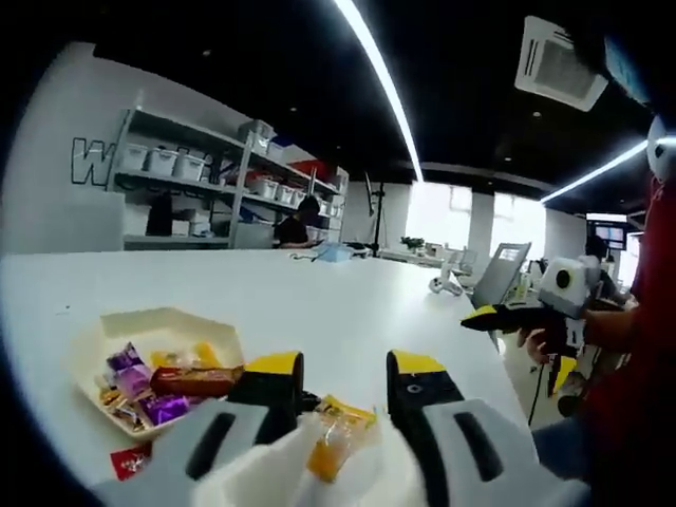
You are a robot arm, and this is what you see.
Let me know the depth of the spot at [491, 242]. Measure in m. 4.61 m or so.
By what amount is the spot at [332, 195] deeper than the spot at [451, 394] in m? The spot at [332, 195] is farther by 4.63 m.
Guess how far the spot at [325, 223] is from the lens. Measure in m. 4.52 m or so.
Work out how far the spot at [325, 223] is from the spot at [451, 394]. Measure in m. About 4.52 m apart.
Give the 3D distance separating the spot at [235, 195] and the spot at [491, 242]. Measure in m. I get 5.45 m.
Let me know the depth of the spot at [297, 289]. Measure in m. Roughly 0.57 m from the viewpoint.
